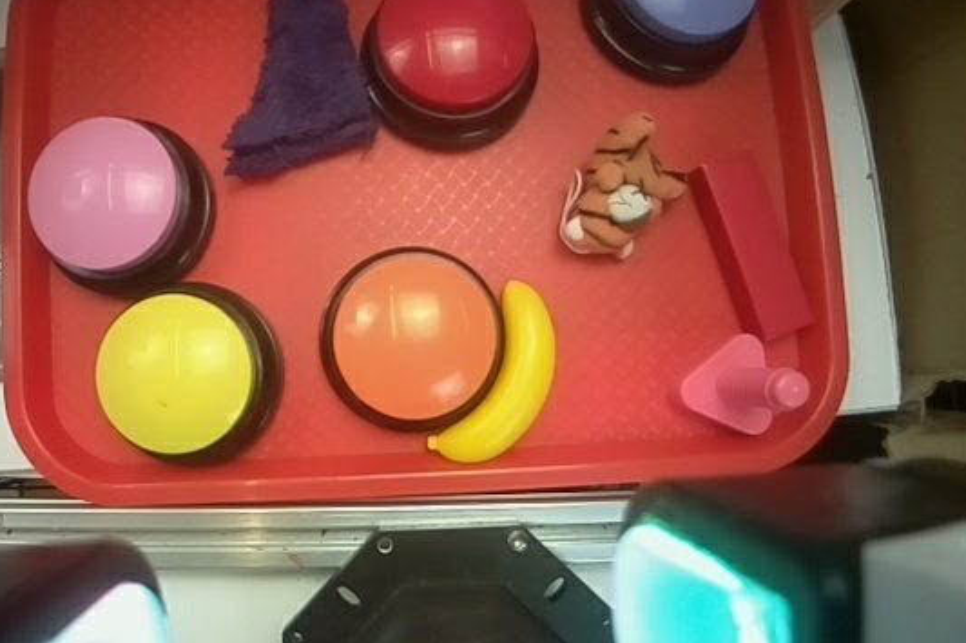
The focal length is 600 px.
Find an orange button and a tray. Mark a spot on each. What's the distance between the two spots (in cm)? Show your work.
Orange button: at (412, 334), depth: about 26.3 cm
Tray: at (49, 446), depth: about 28.6 cm
Difference in the image plane: about 18.5 cm
Depth difference = 28.6 - 26.3 = 2.3 cm
Straight-line distance = sqrt(difference in the image plane^2 + depth difference^2) = sqrt(18.5^2 + 2.3^2) = 18.6 cm
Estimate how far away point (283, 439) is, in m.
0.295
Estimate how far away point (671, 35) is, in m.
0.279
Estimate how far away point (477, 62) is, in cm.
26.6
